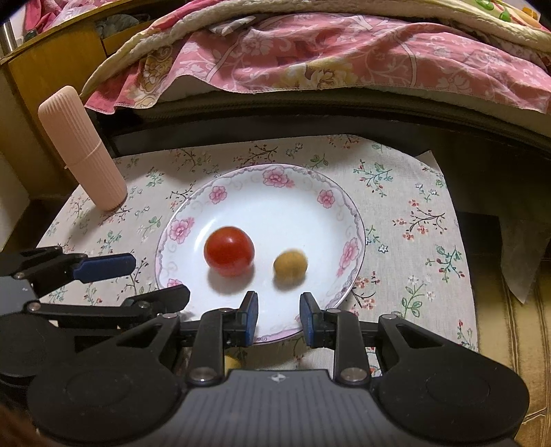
The picture puts the spot at 127,243 at a depth of 277 mm.
Relative to the spot at 251,357, the spot at 376,211 is further back by 64 mm.
The estimated depth of the spot at 154,119 from the camera is 345 mm.
From where the picture was taken, the spot at 91,129 is about 239 mm away.
The distance between the lens and the spot at 134,185 is 344 mm.
The spot at 394,40 appears at a camera distance of 206 mm.
